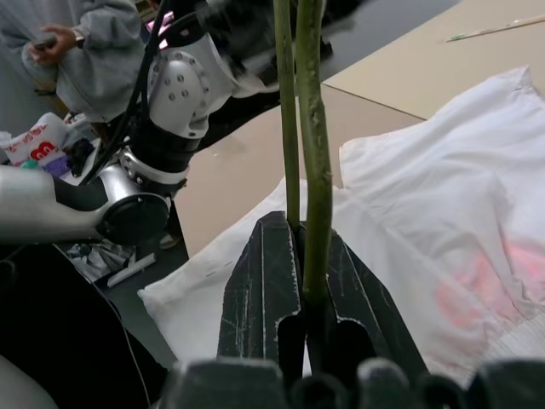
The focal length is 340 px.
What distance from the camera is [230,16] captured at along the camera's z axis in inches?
8.67

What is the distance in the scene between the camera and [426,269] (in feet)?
0.92

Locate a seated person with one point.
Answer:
(81, 38)

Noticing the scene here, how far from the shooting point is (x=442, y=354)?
0.755 ft

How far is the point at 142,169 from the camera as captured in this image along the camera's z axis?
292mm

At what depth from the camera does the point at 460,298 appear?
0.25m

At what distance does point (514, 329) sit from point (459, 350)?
0.127 feet

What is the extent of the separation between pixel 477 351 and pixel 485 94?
347mm

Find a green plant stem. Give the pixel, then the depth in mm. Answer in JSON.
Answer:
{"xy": [312, 127], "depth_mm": 58}

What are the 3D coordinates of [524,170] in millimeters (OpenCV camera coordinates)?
(244, -28, 314)

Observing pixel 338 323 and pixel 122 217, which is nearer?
pixel 338 323

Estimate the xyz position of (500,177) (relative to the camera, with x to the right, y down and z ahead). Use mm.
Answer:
(219, -22, 312)

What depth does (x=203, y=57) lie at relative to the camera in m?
0.24

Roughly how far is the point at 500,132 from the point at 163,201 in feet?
1.22

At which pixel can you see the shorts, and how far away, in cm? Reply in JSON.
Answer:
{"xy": [443, 213], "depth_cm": 31.0}

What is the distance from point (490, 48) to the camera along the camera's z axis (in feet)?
1.83

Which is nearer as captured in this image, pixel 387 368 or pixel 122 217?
pixel 387 368

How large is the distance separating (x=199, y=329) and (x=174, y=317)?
0.04 m

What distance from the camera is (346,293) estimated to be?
6.3 centimetres

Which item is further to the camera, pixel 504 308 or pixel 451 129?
pixel 451 129
